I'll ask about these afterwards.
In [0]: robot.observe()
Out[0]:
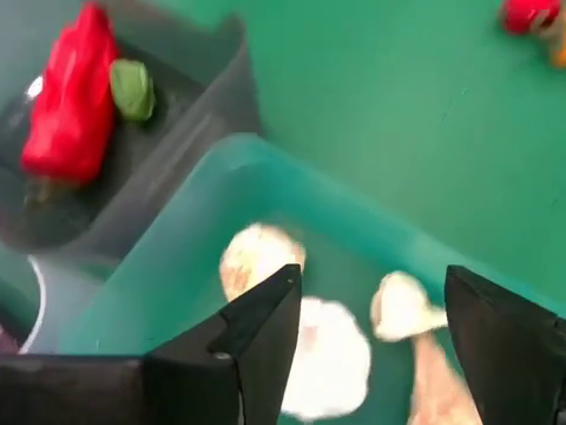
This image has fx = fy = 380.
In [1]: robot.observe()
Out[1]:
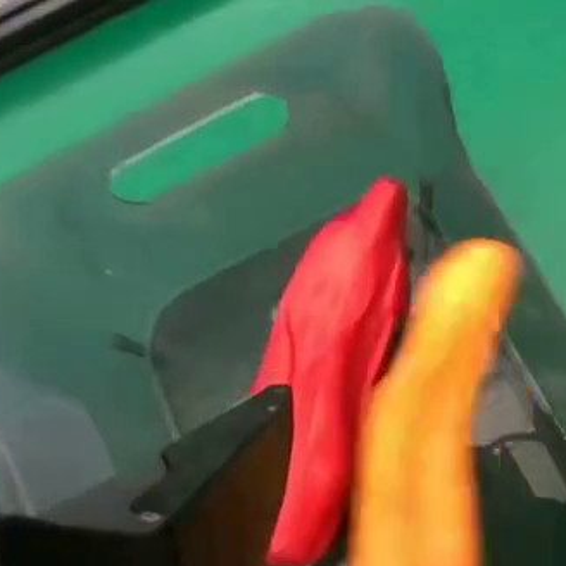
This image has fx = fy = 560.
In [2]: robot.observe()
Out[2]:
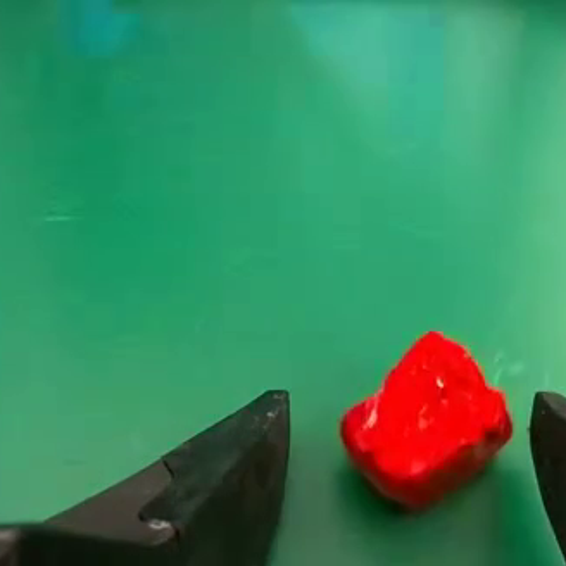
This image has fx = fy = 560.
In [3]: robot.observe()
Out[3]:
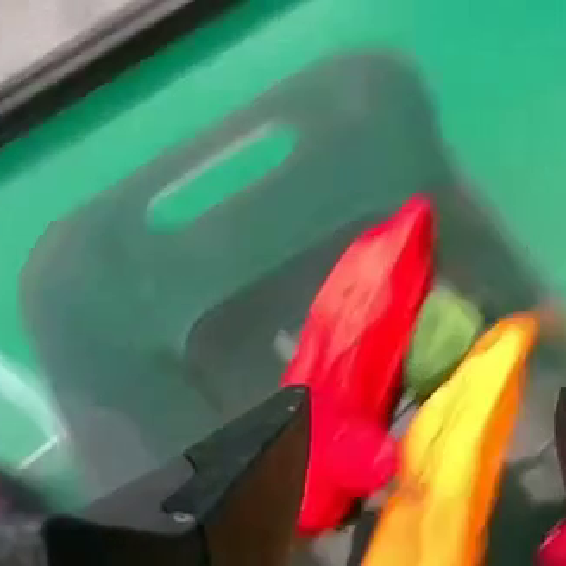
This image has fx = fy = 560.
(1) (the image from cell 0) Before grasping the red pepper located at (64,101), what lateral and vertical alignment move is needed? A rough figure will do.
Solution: left by 17cm, up by 4cm
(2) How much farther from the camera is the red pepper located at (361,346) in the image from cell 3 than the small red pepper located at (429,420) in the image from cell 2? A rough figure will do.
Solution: 8cm
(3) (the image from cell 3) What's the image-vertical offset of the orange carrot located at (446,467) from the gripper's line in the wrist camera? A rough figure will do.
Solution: down by 3cm
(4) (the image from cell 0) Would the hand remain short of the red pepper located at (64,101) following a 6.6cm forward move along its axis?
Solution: yes
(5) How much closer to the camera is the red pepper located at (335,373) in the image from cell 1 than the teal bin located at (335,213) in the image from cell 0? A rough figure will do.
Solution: 7cm
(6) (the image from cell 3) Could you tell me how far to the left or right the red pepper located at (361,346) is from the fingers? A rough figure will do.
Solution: left by 1cm
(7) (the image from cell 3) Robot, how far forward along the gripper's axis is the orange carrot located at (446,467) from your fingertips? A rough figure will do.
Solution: approx. 3cm
